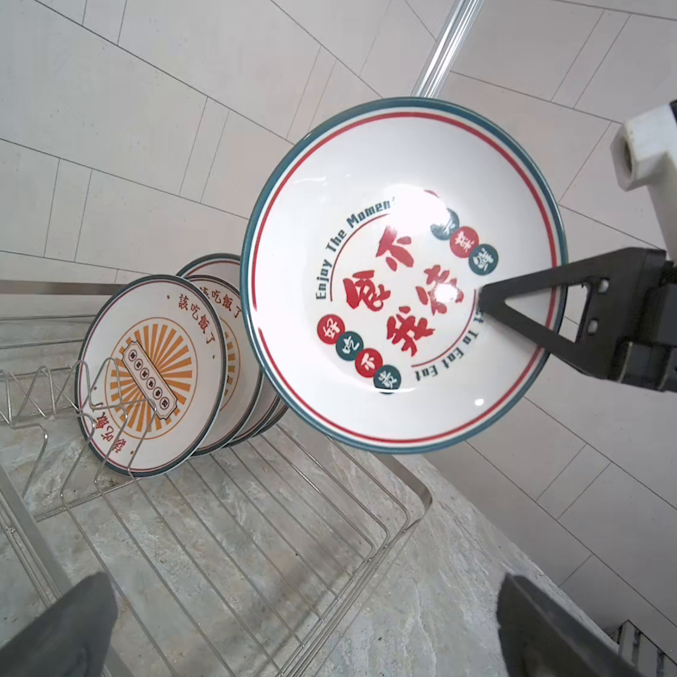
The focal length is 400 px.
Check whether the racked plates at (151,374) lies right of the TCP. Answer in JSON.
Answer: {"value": false}
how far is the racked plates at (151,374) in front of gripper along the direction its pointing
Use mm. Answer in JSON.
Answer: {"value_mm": 291}
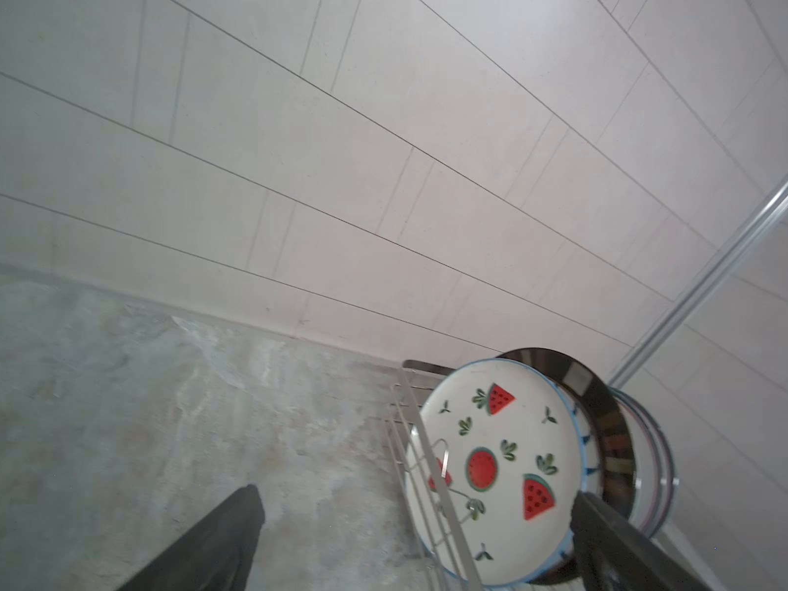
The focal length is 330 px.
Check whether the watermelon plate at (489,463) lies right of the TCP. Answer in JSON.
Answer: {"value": true}
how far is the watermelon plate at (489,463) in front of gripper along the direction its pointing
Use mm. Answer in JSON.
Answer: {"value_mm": 189}
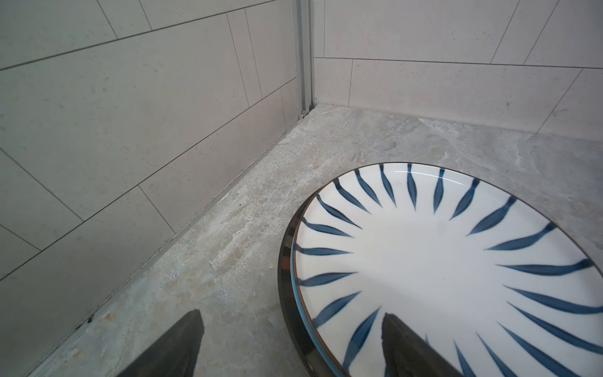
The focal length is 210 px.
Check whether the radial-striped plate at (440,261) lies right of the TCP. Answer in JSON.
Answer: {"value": true}
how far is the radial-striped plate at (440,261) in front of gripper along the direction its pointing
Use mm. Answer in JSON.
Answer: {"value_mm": 65}
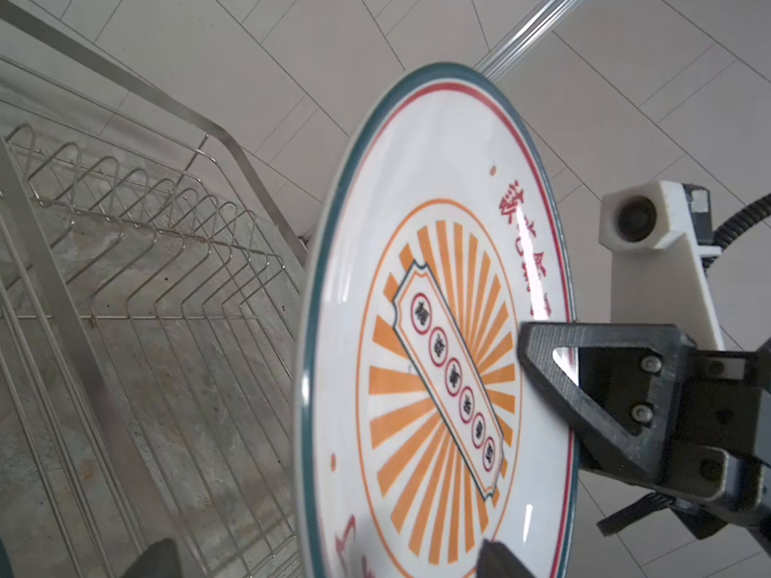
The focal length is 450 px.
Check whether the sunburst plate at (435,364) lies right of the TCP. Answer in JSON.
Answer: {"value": true}
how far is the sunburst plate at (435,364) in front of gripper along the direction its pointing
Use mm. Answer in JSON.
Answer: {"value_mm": 55}
